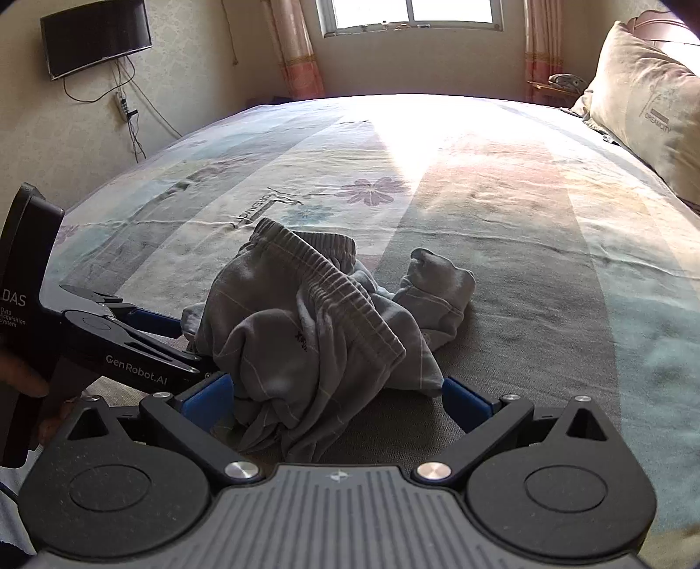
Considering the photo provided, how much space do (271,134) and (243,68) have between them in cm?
206.0

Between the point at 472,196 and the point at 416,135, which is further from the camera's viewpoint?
the point at 416,135

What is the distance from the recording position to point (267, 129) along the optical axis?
97.5cm

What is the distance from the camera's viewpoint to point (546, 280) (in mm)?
280

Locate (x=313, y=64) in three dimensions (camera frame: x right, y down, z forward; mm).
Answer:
(-207, -1913, 2133)

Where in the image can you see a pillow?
[648,127]

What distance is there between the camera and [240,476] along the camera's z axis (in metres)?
0.06

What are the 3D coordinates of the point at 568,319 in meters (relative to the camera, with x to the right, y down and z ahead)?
(0.208, 0.017, 0.242)

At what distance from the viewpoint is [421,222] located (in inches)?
15.30

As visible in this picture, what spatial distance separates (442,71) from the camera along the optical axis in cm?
190.9

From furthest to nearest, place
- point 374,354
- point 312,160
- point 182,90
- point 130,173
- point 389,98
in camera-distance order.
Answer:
1. point 182,90
2. point 389,98
3. point 130,173
4. point 312,160
5. point 374,354

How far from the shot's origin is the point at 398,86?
6.918ft

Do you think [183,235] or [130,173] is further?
[130,173]

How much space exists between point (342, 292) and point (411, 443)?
0.359ft

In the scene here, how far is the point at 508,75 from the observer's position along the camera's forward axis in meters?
1.71

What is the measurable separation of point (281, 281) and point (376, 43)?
8.764ft

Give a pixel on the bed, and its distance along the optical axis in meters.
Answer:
(547, 272), 0.288 meters

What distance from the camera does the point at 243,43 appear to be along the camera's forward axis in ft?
6.67

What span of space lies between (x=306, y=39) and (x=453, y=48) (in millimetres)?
1152
